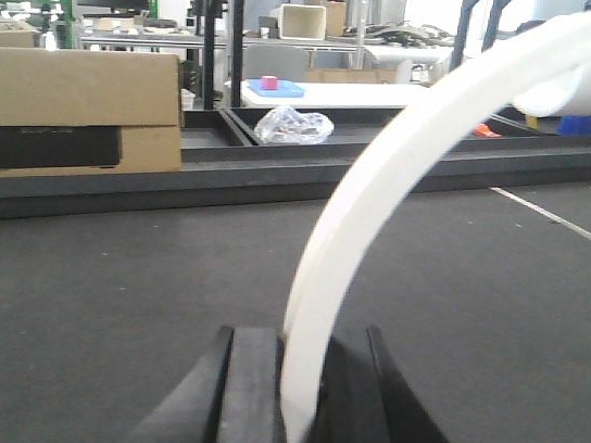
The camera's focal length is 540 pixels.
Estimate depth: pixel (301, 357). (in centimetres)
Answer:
9.7 cm
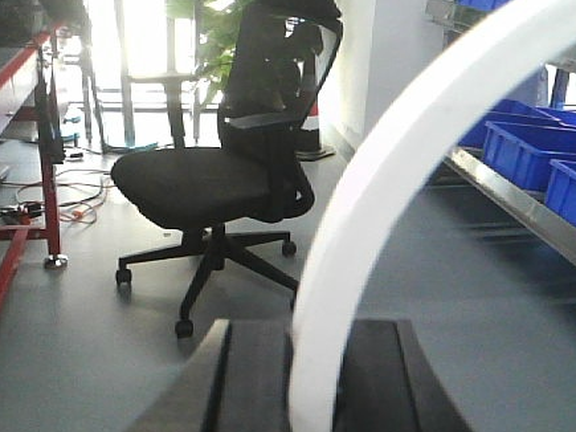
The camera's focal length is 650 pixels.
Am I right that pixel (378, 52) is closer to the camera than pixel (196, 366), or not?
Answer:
No
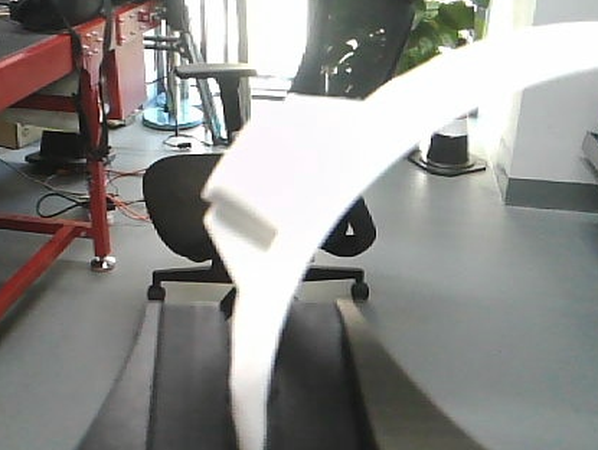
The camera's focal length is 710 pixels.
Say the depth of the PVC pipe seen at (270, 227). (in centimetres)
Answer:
9.0 cm
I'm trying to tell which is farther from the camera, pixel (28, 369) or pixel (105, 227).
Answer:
Pixel (105, 227)
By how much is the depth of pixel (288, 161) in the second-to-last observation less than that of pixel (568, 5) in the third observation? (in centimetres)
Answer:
33.7 cm
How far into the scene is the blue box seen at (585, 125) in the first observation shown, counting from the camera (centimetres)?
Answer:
170.5 cm
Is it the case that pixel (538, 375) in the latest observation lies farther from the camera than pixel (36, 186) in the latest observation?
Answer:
No
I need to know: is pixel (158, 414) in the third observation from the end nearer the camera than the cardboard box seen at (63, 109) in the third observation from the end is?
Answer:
Yes
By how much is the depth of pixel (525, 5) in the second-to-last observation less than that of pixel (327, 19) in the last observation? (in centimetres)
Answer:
176.4 cm
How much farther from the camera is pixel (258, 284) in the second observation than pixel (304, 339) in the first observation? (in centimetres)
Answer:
210.0 cm
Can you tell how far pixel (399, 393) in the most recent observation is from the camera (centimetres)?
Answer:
8.6 cm
